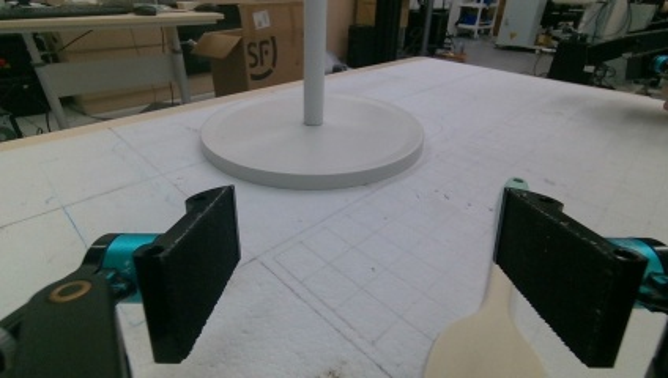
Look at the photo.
Which of the two, the point at (371, 279) or the spatula blade at (482, 345), is further from the camera?
The point at (371, 279)
Which of the two, the point at (342, 46) or the point at (298, 292), is further from the camera?
The point at (342, 46)
Which of the two, the point at (423, 18) or the point at (315, 133), is further from the camera?
The point at (423, 18)
Give me the depth of the point at (528, 22). Use centimetres.
410cm
How far does the point at (515, 63) lie from the point of view of this shot, in centimetres?
359cm
